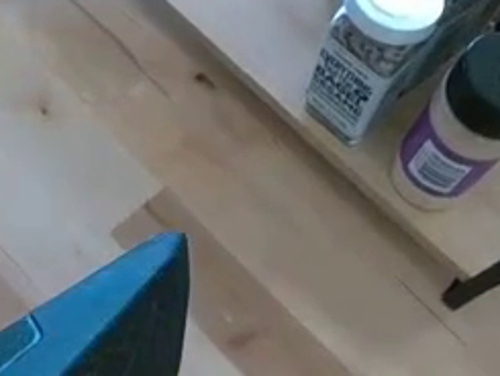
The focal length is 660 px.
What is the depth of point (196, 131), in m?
0.428
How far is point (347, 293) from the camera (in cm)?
39.6
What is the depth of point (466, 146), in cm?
31.1
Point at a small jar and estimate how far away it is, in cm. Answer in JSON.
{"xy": [386, 19], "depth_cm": 29.6}
